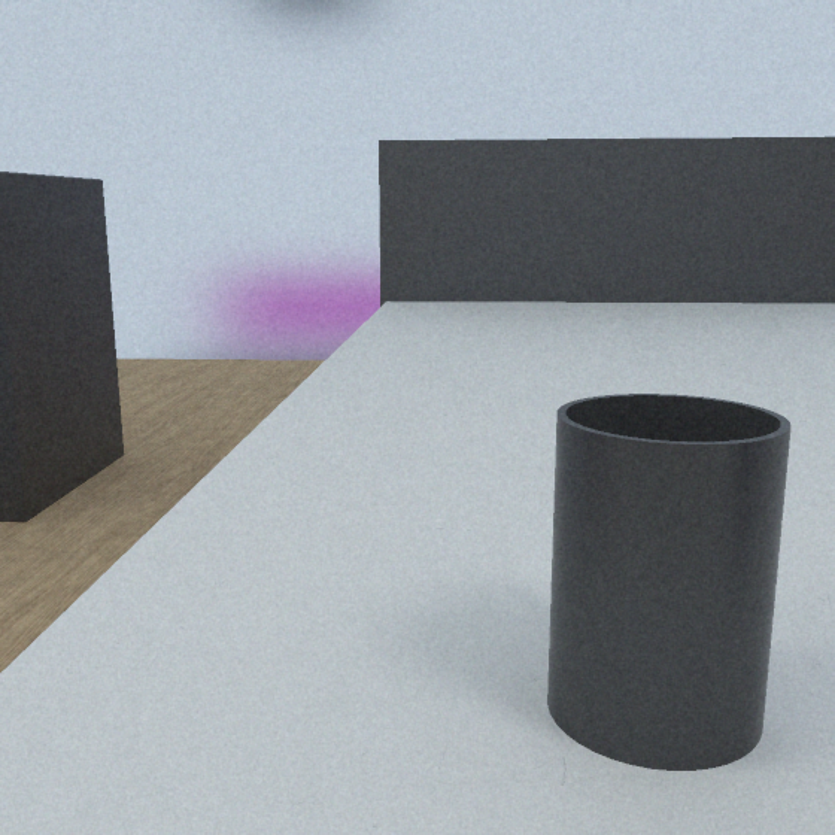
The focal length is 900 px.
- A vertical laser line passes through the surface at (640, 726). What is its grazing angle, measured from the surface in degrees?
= 0
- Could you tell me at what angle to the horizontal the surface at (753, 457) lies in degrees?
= 90
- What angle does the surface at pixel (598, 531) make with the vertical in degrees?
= 0
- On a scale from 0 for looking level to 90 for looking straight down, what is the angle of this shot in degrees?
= 13
